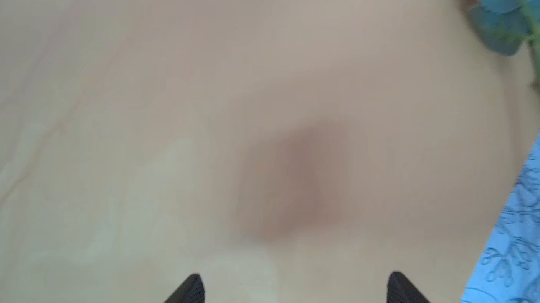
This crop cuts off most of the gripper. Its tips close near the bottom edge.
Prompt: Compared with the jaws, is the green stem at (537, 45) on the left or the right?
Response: right

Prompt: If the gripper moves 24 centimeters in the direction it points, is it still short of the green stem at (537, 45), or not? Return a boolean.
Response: false

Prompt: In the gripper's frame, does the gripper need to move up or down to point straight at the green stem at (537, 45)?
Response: up

